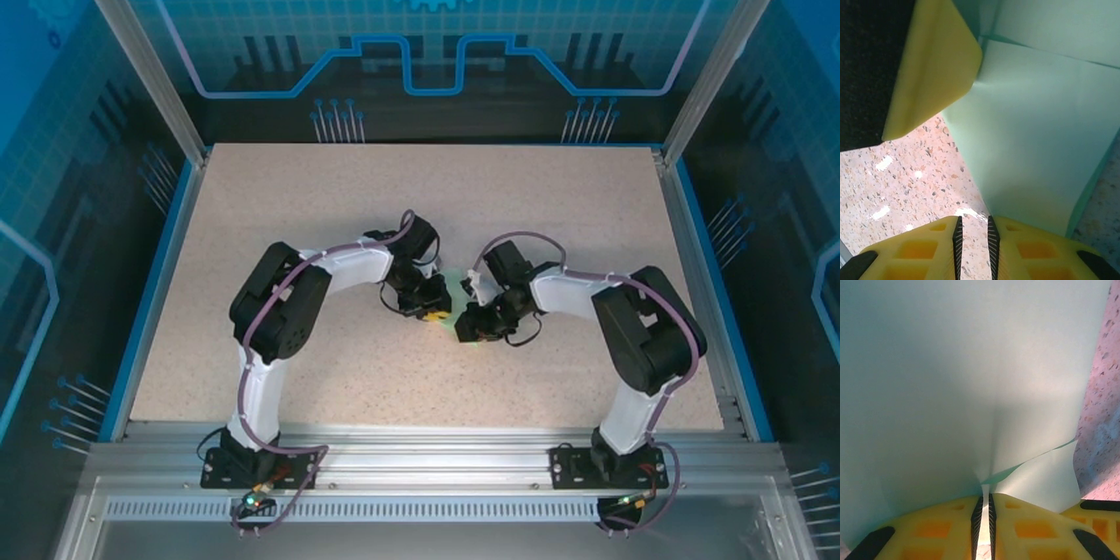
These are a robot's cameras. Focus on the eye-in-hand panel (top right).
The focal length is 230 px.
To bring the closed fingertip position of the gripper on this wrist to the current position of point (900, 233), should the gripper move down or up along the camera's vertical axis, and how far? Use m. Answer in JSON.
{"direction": "down", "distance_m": 0.027}

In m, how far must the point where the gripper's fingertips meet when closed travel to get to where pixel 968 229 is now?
0.017

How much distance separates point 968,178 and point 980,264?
1.76 inches

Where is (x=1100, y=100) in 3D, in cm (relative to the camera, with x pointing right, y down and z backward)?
(3.2, -1.1, -6.2)

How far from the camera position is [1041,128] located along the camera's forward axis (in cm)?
7.4

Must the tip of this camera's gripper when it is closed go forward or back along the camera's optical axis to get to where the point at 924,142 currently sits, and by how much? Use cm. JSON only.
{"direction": "forward", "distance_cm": 1.7}

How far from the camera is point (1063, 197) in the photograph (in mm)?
75

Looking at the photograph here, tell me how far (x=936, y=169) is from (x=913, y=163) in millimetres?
18

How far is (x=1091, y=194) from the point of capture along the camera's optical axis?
0.070 metres

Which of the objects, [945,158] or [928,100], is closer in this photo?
[928,100]

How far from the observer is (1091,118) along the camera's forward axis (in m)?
0.065

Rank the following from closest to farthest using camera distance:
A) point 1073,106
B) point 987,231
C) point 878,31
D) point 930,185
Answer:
point 878,31 < point 1073,106 < point 987,231 < point 930,185

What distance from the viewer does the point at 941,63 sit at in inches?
2.08

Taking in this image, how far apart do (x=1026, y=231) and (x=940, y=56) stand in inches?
2.31

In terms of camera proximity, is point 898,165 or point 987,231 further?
point 898,165

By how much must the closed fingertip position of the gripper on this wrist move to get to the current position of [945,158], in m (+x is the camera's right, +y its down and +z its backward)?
(-0.014, -0.027, -0.012)

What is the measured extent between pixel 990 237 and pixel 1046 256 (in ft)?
0.082

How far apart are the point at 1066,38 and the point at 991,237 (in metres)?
0.069

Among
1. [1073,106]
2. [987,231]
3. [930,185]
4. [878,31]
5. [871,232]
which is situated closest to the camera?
[878,31]

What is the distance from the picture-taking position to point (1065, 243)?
0.219 feet

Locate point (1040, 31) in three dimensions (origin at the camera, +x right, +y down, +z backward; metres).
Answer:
(0.017, -0.031, -0.067)

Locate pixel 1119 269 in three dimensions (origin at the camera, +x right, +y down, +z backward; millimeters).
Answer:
(43, 40, -71)

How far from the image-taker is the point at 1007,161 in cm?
8.5

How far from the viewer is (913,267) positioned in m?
0.056

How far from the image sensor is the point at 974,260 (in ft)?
0.366

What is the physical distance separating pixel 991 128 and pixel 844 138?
0.166 ft
